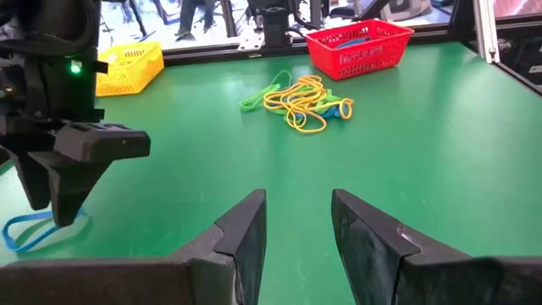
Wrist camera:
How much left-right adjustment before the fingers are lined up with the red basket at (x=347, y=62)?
10.6 centimeters to the right
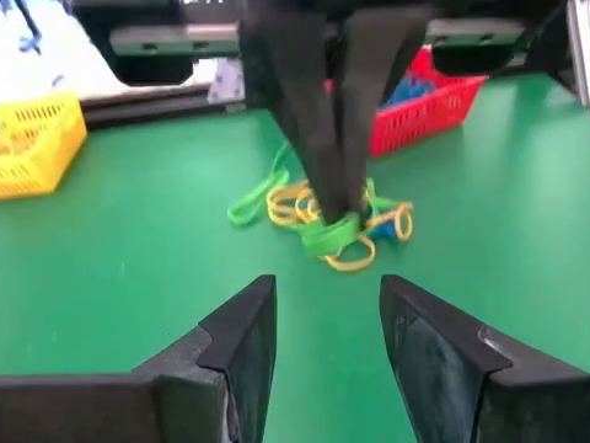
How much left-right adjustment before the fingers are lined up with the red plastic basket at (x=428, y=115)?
13.0 centimeters to the right
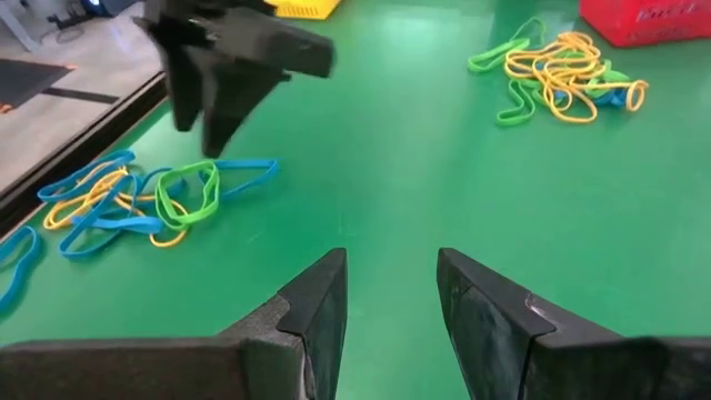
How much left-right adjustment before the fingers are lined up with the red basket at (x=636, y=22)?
27.4 centimeters to the right
